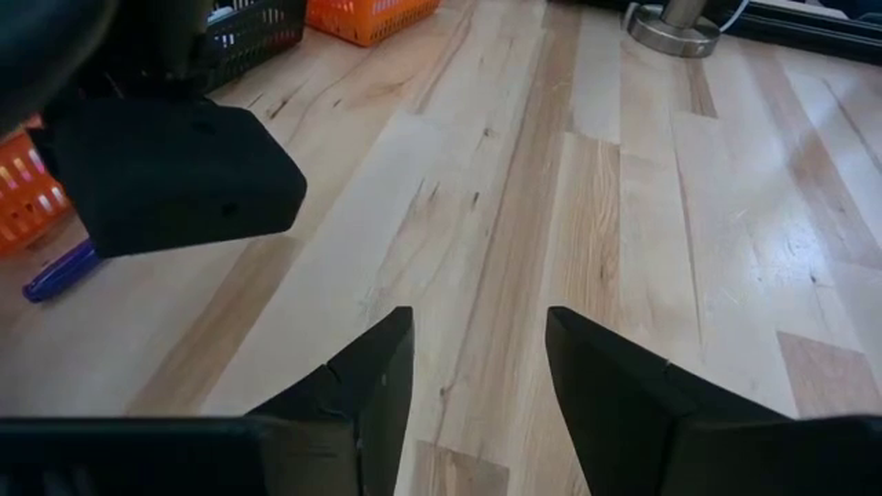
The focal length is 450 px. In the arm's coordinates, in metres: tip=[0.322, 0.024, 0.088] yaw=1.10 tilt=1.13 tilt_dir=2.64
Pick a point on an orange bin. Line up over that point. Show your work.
Orange bin: pixel (363, 21)
Going straight down, the gripper lands at: (454, 470)
Gap right in the image ≈ -0.078 m
Gap up in the image ≈ 0.353 m
Image right, in the arm's axes = (cos(yaw), sin(yaw)) = (cos(1.10), sin(1.10)) = (0.454, 0.891)
Image up, in the arm's axes = (-sin(yaw), cos(yaw)) = (-0.891, 0.454)
Move = gap right · image right + gap up · image up = -0.078 · (0.454, 0.891) + 0.353 · (-0.891, 0.454) = (-0.350, 0.091) m
New position = tip + move = (0.322, 0.024) + (-0.350, 0.091) = (-0.028, 0.115) m
Length of the move = √((-0.350)² + 0.091²) = 0.362 m
Already lined up (within 0.02 m)? 0.362 ≥ 0.02, so no
